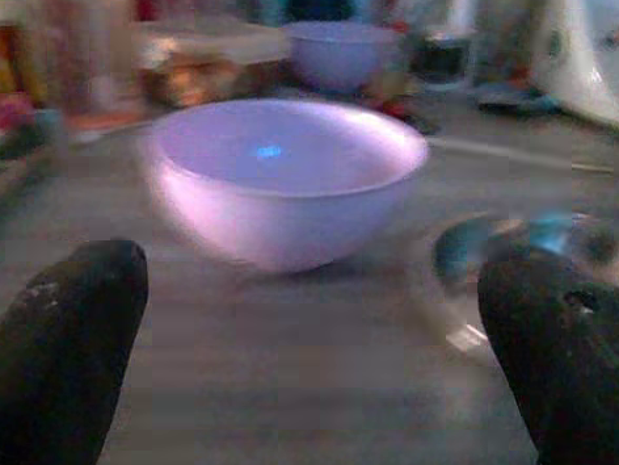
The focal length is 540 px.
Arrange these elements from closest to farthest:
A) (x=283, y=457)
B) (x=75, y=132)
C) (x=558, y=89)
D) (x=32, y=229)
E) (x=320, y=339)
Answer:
(x=283, y=457)
(x=320, y=339)
(x=32, y=229)
(x=75, y=132)
(x=558, y=89)

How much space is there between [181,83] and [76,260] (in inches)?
18.17

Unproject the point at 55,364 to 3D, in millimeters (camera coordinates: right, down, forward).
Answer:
(-30, 16, 62)

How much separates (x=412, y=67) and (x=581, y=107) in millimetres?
213

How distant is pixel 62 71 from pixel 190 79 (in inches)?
4.48

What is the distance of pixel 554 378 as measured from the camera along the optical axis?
7.8 cm

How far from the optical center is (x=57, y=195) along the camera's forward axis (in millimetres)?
352

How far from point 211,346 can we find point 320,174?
14.0 centimetres

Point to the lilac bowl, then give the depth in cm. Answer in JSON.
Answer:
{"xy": [286, 176], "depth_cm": 33.4}

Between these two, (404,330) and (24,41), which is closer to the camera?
(404,330)

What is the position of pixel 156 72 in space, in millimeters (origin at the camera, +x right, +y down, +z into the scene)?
(-144, -150, 501)

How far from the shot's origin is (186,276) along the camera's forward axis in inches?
11.07

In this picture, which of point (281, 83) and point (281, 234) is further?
point (281, 83)

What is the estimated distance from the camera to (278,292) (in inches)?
10.81

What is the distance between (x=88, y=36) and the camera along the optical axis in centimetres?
45.7

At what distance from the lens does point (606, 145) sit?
0.517 m

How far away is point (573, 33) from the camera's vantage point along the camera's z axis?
51.9cm

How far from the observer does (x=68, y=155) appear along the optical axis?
1.346ft
